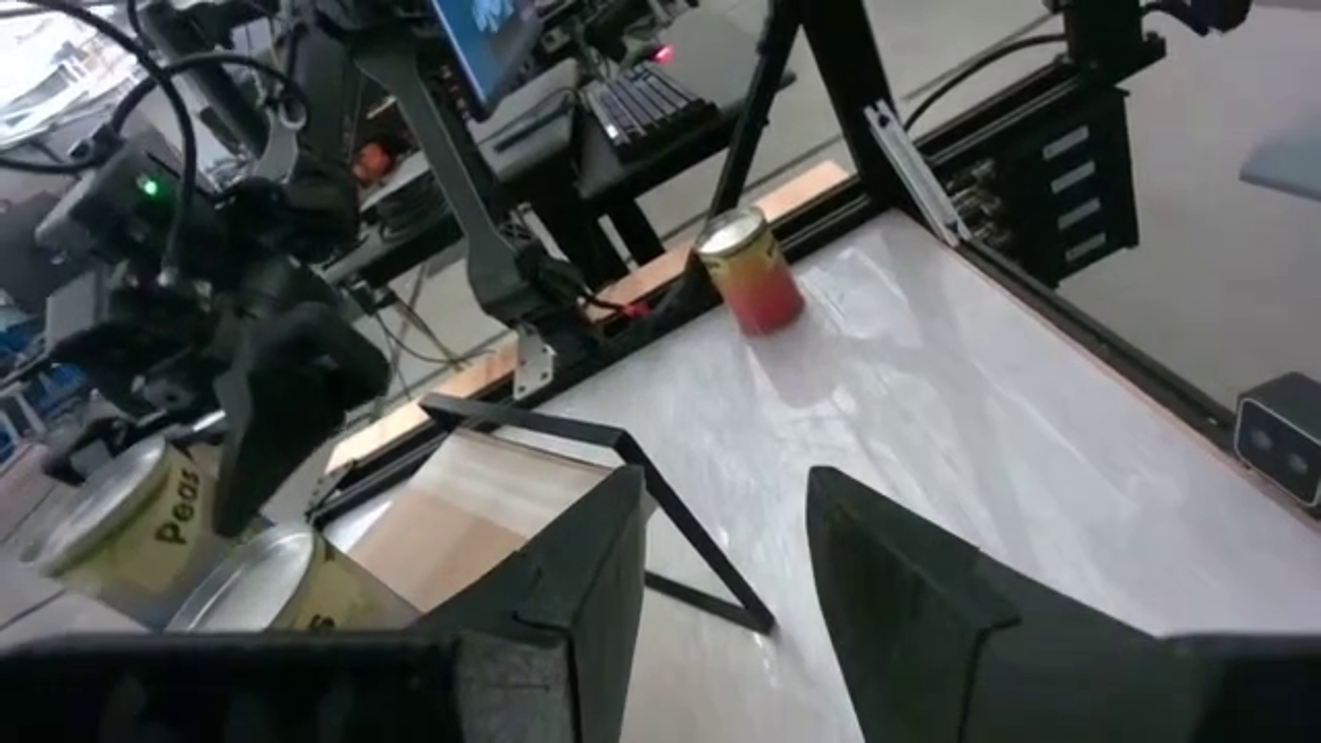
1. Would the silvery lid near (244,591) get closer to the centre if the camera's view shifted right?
no
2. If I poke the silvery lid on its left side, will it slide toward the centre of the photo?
yes
